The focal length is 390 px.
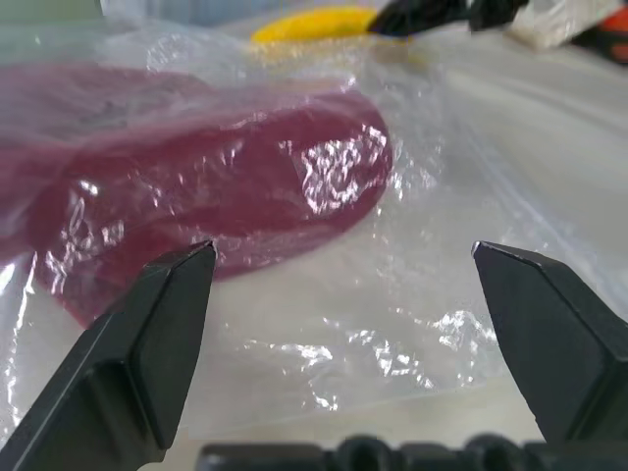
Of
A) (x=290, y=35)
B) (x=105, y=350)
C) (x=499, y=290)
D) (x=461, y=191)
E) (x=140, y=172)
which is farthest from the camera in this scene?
(x=290, y=35)

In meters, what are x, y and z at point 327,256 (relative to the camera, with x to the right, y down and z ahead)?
(0.005, 0.008, 0.150)

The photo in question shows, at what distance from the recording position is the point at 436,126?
0.222 m

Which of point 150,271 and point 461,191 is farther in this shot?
point 461,191

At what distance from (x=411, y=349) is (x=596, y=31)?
1.298 ft

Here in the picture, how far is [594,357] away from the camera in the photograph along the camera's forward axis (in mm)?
60

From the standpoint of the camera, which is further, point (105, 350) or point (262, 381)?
point (262, 381)

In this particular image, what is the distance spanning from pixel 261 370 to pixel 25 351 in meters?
0.067

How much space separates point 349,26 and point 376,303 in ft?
0.828

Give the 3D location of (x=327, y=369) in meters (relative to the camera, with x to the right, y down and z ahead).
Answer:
(0.004, 0.041, 0.120)

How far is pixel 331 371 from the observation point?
11.9 cm

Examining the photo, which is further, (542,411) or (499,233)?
(499,233)

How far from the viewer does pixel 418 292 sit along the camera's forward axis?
0.142 meters

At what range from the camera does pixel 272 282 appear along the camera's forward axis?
14.0 cm

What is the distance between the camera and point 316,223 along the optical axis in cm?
15.6

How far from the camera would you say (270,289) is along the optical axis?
0.450 feet

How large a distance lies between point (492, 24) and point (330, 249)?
0.727 ft

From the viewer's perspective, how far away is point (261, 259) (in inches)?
5.77

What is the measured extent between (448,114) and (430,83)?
0.044 meters

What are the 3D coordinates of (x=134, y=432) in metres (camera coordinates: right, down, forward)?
(-0.030, 0.033, 0.064)

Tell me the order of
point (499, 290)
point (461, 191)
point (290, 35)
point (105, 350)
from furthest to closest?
point (290, 35), point (461, 191), point (499, 290), point (105, 350)

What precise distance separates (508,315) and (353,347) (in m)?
0.054

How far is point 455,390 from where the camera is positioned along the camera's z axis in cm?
11.7
